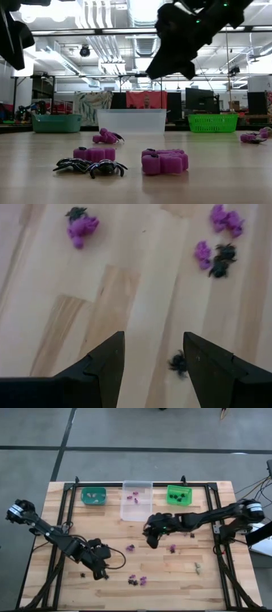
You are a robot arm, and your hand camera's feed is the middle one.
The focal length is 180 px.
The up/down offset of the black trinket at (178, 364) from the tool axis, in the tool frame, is 81 mm down.
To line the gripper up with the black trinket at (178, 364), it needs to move 37 mm to the right.
